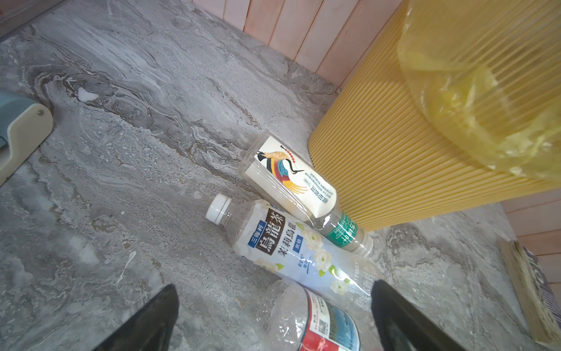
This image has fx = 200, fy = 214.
Q1. In the camera view, which horizontal direction from the gripper is the tea bottle at (288, 242) in?
A1. right

Q2. Considering only straight-line distance, is the crane-label bottle at (290, 179) more than 22 cm from the gripper's fingertips? (yes/no)
A2. no

Q3. Assume the red-label bottle at (315, 319) stays where it is. Does the gripper need to move right to align with it? (yes/no)
A3. yes

Q4. Is the red-label bottle at (315, 319) down or up from the crane-label bottle at (290, 179) as it appears in the image?
A4. down

